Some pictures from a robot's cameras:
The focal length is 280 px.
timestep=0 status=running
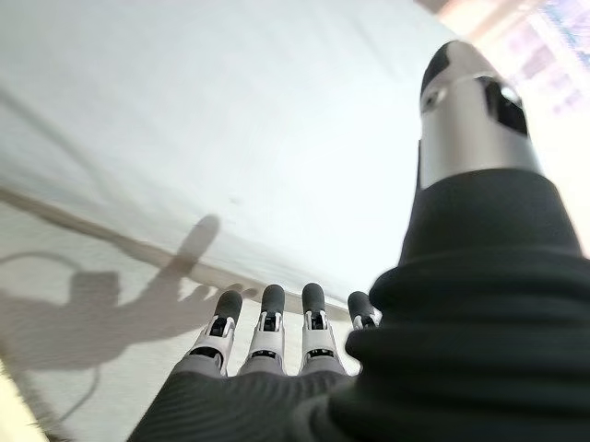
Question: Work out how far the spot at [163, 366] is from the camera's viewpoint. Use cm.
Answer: Close to 27.1 centimetres.

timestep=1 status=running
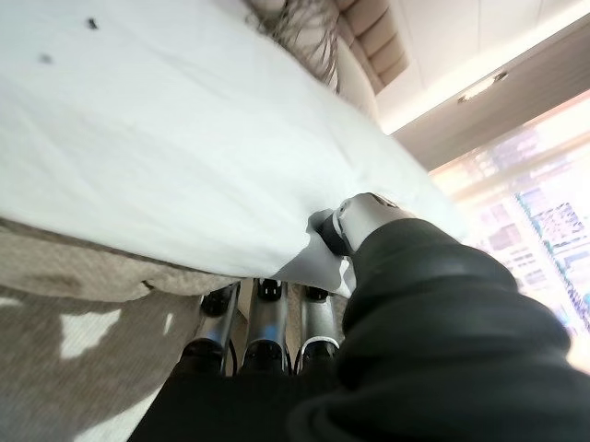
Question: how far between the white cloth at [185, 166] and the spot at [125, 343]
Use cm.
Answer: Around 12.9 centimetres.

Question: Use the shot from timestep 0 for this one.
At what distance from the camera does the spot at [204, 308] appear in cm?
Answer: 28.4 centimetres, roughly.

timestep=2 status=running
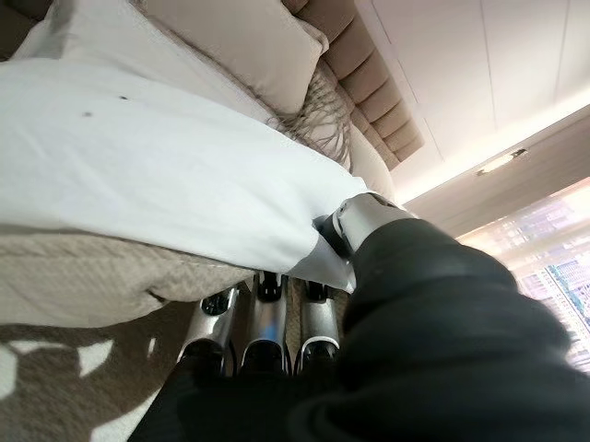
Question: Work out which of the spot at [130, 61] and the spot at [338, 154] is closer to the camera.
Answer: It's the spot at [130, 61].

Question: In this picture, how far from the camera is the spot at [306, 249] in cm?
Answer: I'd estimate 11.1 centimetres.

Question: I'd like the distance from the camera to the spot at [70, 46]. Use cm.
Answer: Roughly 47.7 centimetres from the viewpoint.

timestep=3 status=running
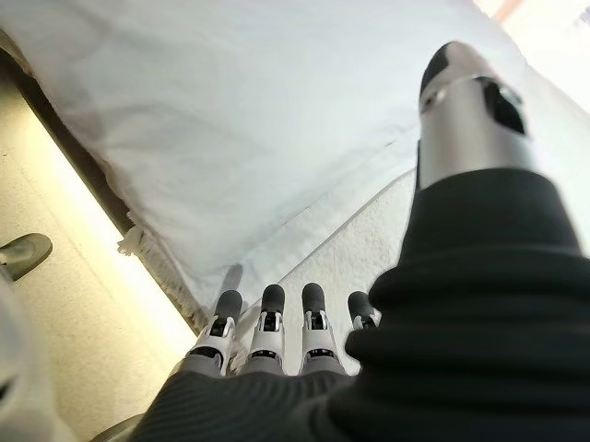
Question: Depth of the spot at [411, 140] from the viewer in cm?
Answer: That's 38.9 centimetres.

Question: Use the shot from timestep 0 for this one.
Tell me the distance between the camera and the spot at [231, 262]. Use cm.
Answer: 27.5 centimetres from the camera.

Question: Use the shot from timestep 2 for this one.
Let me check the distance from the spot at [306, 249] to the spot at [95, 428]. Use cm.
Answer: Approximately 23.9 centimetres.

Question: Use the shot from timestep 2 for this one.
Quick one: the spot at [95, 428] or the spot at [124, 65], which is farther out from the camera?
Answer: The spot at [124, 65], by depth.

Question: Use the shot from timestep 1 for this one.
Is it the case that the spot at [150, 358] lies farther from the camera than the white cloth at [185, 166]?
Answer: yes

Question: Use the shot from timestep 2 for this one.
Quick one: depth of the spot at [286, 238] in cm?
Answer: It's 11.0 centimetres away.

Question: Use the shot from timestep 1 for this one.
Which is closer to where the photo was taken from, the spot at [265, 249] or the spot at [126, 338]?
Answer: The spot at [265, 249], by the look of it.

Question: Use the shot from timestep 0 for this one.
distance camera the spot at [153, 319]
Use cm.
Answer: Around 27.4 centimetres.

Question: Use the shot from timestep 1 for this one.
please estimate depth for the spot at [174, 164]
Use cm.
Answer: Close to 9.8 centimetres.

